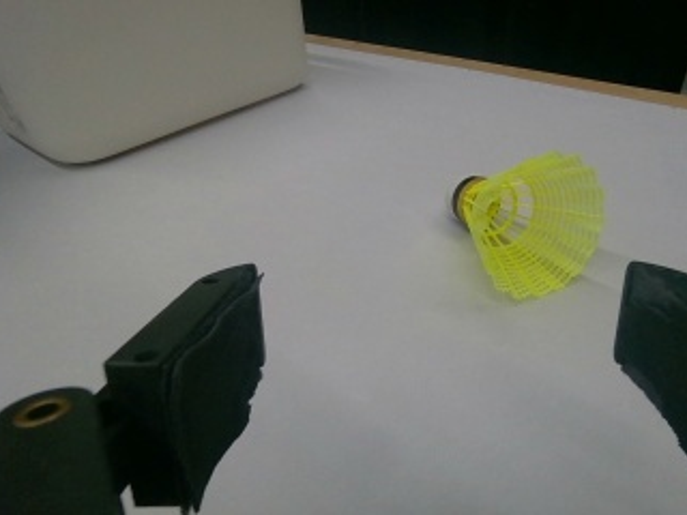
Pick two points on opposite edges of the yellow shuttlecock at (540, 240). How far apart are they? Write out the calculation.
Real size: about 5.9 cm
Opposite edges: (517, 165), (555, 288)
Apparent size = sqrt((555 - 517)^2 + (288 - 165)^2) = 129 px
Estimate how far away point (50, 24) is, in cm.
27.6
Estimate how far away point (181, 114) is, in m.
0.368
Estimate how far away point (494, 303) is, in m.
0.209
